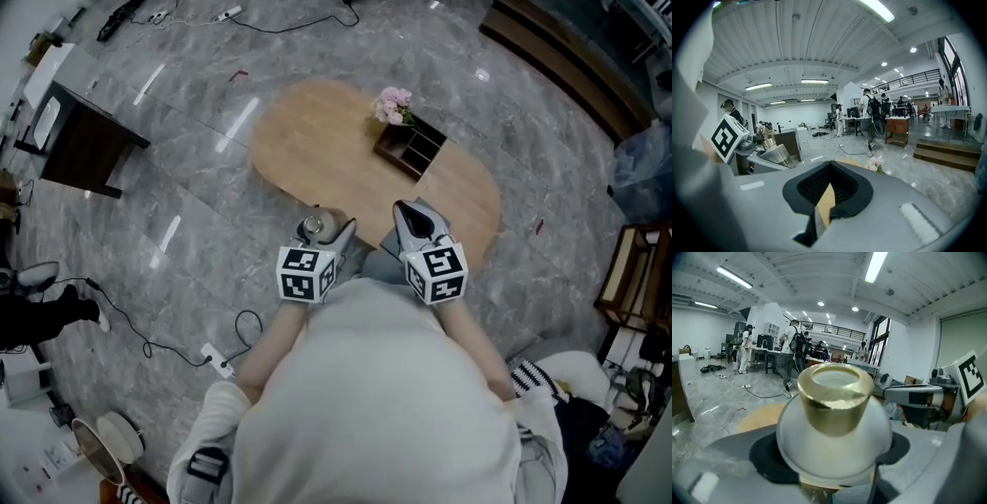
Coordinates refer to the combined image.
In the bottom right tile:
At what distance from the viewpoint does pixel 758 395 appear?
1.337m

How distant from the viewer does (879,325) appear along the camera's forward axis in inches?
181.75

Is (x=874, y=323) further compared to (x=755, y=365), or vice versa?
(x=874, y=323)

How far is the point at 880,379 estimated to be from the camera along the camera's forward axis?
9.451 ft

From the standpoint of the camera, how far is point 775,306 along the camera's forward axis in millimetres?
3252

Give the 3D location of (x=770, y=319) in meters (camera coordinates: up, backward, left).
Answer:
(3.002, -3.370, 3.023)

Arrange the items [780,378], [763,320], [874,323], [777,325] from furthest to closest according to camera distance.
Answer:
[874,323] > [777,325] > [763,320] > [780,378]

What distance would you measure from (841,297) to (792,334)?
1752 mm

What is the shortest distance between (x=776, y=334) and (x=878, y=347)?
5939 mm

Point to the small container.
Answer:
(834, 417)

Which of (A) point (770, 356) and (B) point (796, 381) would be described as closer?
(B) point (796, 381)

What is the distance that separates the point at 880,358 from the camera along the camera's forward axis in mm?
3909

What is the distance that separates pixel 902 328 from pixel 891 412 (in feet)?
8.899

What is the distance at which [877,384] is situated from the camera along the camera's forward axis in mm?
3089

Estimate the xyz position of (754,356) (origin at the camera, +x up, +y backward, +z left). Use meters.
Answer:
(0.832, -2.723, 2.960)

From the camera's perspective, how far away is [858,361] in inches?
112.89

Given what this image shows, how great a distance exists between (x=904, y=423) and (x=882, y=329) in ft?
16.252

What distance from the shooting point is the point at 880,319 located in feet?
14.905
